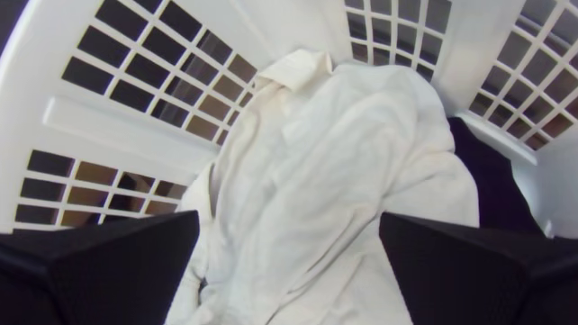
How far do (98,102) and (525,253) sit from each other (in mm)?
222

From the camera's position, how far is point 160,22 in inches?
7.02

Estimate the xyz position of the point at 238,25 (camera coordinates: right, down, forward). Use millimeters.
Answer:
(-40, -107, 225)

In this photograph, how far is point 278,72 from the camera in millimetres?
264

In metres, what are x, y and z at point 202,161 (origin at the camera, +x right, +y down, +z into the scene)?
(-0.080, 0.000, 0.278)

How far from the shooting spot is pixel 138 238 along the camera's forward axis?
2.74 inches

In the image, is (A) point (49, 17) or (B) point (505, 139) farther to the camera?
(B) point (505, 139)

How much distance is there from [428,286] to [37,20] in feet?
0.708

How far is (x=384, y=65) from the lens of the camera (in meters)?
0.246

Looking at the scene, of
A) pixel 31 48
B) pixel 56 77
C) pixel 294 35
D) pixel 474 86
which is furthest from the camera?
pixel 294 35

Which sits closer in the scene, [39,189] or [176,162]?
[39,189]

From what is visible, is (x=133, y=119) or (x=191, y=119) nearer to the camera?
(x=133, y=119)

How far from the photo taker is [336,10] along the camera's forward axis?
21.6cm

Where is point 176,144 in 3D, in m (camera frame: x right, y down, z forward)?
(-0.094, -0.014, 0.247)

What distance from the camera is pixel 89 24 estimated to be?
0.471ft

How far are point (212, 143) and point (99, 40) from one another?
143 millimetres

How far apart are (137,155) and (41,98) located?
92mm

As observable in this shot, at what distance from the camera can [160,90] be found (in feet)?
0.690

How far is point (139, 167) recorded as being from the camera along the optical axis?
22.7 centimetres

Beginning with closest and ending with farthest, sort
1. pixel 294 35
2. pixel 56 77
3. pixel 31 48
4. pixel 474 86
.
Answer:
pixel 31 48, pixel 56 77, pixel 474 86, pixel 294 35

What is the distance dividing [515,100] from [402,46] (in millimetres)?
98

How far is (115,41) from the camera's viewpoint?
0.536 feet

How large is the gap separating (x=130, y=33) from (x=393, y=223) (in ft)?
0.607
